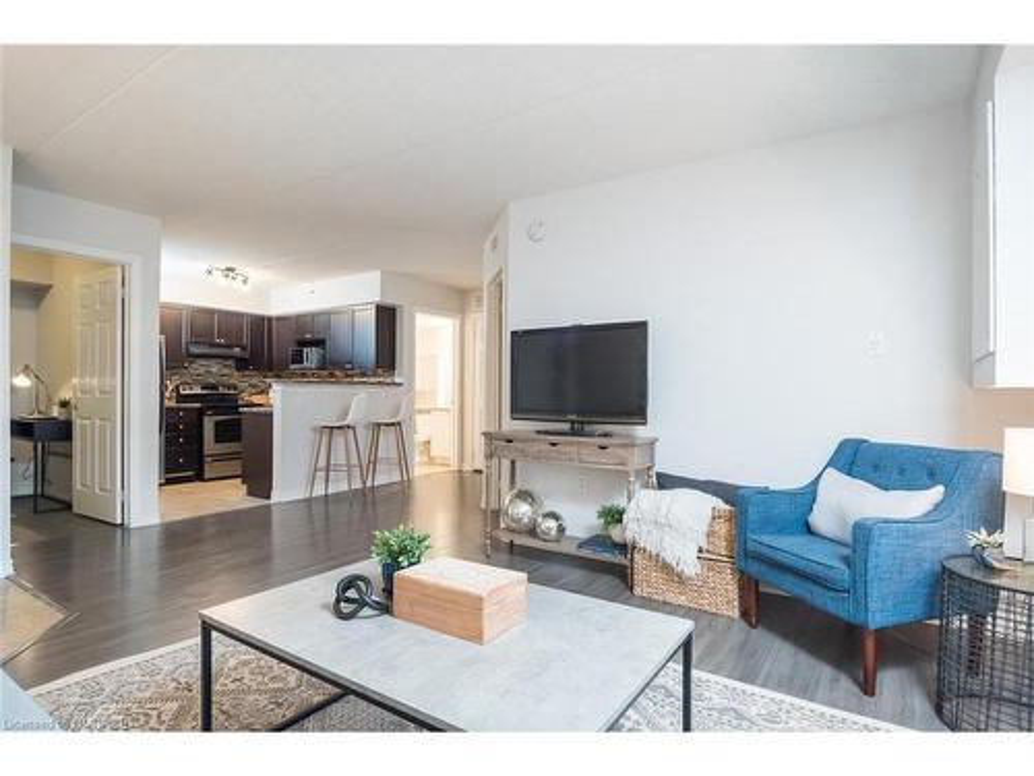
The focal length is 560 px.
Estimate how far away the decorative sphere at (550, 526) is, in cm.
340.2
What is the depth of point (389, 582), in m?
1.74
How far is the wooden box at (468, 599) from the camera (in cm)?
151.8
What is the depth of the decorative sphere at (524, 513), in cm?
354.7
